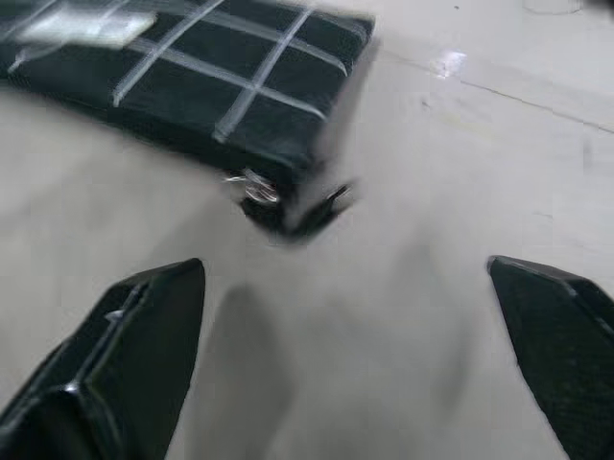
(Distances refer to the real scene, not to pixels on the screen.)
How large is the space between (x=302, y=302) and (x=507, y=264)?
5.6 centimetres

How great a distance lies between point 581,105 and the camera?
18.1cm

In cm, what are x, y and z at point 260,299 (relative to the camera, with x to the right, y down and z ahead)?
(-1.2, 2.1, 11.4)

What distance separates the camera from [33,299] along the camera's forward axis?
0.369ft

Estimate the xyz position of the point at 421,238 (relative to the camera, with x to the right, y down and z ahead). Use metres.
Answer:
(0.041, 0.003, 0.130)

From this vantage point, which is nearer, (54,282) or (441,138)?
(54,282)

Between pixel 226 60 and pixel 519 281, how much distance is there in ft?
0.407

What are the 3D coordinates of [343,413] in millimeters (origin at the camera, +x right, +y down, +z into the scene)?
(11, 49, 100)

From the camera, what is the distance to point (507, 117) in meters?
0.173

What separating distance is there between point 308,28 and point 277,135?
0.071m

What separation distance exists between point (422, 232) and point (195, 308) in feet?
0.267

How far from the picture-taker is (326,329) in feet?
0.366

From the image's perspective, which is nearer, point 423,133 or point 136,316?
point 136,316

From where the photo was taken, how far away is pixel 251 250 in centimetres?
12.1

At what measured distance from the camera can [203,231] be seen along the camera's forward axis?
12.4 cm

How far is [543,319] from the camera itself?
3.02 inches

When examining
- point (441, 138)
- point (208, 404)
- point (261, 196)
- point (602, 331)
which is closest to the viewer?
point (602, 331)

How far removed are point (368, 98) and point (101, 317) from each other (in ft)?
0.487

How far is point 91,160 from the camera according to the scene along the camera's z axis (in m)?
0.137

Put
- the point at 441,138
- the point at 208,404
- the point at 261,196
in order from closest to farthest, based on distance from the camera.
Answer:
1. the point at 208,404
2. the point at 261,196
3. the point at 441,138

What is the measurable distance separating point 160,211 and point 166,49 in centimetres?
6.4

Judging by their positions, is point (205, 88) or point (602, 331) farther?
point (205, 88)

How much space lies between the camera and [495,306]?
4.54 inches
